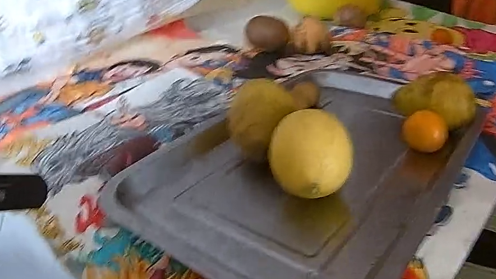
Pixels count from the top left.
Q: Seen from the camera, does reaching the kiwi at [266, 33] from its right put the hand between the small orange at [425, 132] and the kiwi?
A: yes
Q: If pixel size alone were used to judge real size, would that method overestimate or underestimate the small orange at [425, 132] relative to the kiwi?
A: overestimate
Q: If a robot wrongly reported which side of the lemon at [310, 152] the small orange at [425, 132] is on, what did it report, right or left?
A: left
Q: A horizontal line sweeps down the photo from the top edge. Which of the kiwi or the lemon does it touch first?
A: the kiwi
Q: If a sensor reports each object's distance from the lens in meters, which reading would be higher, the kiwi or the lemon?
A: the kiwi
